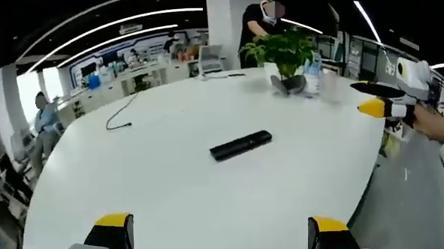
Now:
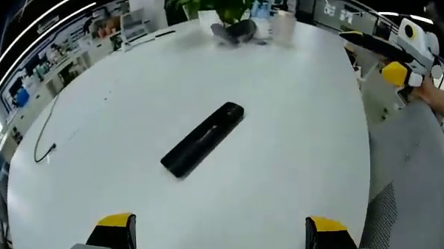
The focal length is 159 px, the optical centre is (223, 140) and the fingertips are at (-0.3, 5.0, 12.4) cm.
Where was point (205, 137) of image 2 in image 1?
[243, 145]
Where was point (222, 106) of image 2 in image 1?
[259, 132]
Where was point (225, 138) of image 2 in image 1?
[255, 149]
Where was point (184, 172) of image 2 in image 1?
[222, 158]
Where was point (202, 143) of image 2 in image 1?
[239, 147]
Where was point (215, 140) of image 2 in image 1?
[249, 147]
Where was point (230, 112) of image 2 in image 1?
[264, 136]
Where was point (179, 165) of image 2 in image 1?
[220, 154]
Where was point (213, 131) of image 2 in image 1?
[249, 143]
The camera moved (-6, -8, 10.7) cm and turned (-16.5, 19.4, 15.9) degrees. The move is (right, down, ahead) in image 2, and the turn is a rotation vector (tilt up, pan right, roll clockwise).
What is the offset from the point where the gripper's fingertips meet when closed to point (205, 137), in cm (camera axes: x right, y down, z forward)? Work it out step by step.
In image 1: (243, 145)
Lens distortion: small
Without the rotation = (243, 145) rotated by (16.5, -19.4, -15.9) degrees = (183, 100)
Shift in y = 100 − 137 = -37 px
Pixels from centre = 100 − 140 = -40 px
Depth = (focal length × move down − pixels from centre × move ahead) ÷ shift = (159 × (-8) − (-40) × 10.7) ÷ (-37) = (-1272 − (-428)) ÷ (-37) = -844 ÷ (-37) = 22.8 cm
Right of the camera = (x − centre x) × depth ÷ focal length = (205 − 223) × 22.8 ÷ 159 = -2.6 cm
Down from the camera = (y − centre y) × depth ÷ focal length = (137 − 140) × 22.8 ÷ 159 = -0.4 cm
Offset = (right, down, depth) − fingertips = (-2.6, -0.4, 22.8) − (-0.3, 5.0, 12.4) = (-2.3, -5.4, 10.4) cm
If I closed now, would that point be between the fingertips? no
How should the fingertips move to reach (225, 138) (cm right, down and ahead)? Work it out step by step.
In image 1: (255, 149)
Lens distortion: small
Without the rotation = (255, 149) rotated by (16.5, -19.4, -15.9) degrees = (196, 101)
Shift in y = 101 − 138 = -37 px
Pixels from centre = 101 − 140 = -39 px
Depth = (focal length × move down − pixels from centre × move ahead) ÷ shift = (159 × (-8) − (-39) × 10.7) ÷ (-37) = (-1272 − (-417.3)) ÷ (-37) = -854.7 ÷ (-37) = 23.1 cm
Right of the camera = (x − centre x) × depth ÷ focal length = (225 − 223) × 23.1 ÷ 159 = 0.3 cm
Down from the camera = (y − centre y) × depth ÷ focal length = (138 − 140) × 23.1 ÷ 159 = -0.3 cm
Offset = (right, down, depth) − fingertips = (0.3, -0.3, 23.1) − (-0.3, 5.0, 12.4) = (0.6, -5.3, 10.7) cm
If I closed now, would that point be between the fingertips? no
